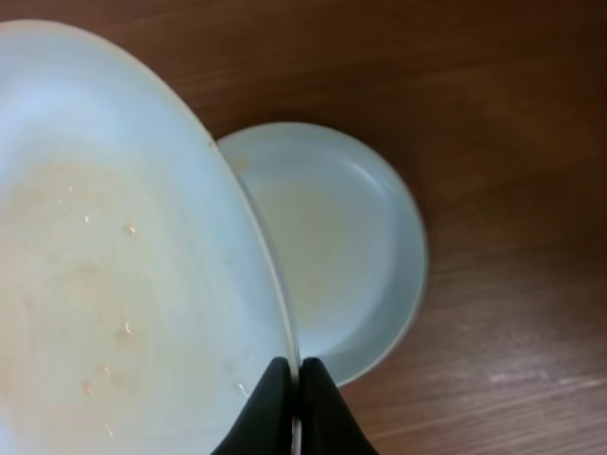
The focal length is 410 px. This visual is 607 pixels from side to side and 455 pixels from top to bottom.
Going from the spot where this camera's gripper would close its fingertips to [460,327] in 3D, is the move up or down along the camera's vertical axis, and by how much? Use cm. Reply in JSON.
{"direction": "down", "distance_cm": 4.3}

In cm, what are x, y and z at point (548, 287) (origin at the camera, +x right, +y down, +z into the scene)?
(19.1, 4.7, 32.3)

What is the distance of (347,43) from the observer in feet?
0.954

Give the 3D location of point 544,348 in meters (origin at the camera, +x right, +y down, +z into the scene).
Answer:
(0.191, 0.096, 0.327)

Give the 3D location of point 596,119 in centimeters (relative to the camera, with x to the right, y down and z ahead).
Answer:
(22.3, -8.3, 31.4)

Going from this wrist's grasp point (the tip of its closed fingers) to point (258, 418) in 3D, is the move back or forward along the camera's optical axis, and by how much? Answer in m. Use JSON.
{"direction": "back", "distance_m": 0.031}

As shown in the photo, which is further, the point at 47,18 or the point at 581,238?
the point at 581,238

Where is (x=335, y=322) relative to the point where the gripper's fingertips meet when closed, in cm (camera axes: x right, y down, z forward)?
(2.6, 3.7, 21.2)

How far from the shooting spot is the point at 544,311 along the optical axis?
1.063 ft

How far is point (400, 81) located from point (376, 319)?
176 millimetres

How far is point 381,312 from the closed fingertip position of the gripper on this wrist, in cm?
22.5

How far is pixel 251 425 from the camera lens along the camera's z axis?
6.3cm

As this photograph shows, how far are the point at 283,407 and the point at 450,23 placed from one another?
308mm

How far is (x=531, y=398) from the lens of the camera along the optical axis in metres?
0.329

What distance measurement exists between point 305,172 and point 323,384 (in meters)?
0.230

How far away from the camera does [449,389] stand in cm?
32.3

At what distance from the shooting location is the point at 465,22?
0.975ft

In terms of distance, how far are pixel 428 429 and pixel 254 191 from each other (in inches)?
9.05

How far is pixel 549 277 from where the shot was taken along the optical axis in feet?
1.056

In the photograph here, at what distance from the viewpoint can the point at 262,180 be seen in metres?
0.294

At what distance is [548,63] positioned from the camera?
30.6 cm

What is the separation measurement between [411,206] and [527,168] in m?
0.095

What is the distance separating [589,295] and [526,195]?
0.097 metres
